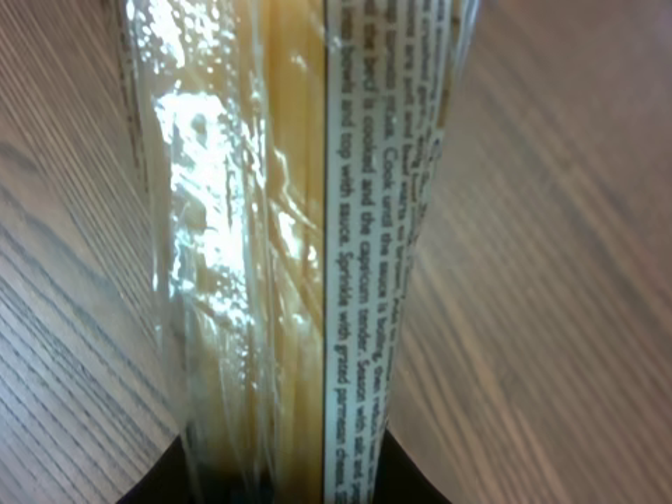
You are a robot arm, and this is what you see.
(1) Which sits further from the lens, the surface at (513, 212) or the surface at (119, 346)? Tell me briefly.
Solution: That's the surface at (513, 212).
(2) Can you tell how far the surface at (604, 206) is from the camera? Tell me briefly.
Solution: The camera is 28.9 cm from the surface at (604, 206).
(3) What depth would a depth sensor at the camera report for the surface at (620, 25)? Tell me briefly.
Solution: 28.7 cm.
(4) the camera and the surface at (429, 368) more than 20 cm apart?
Solution: yes
(5) How far does the surface at (426, 410) lie from the point of view of this shot? Tell me briefly.
Solution: Roughly 27.3 cm from the viewpoint.
(6) Quick one: depth of the surface at (588, 343)? Tell me briefly.
Solution: Approximately 29.0 cm.
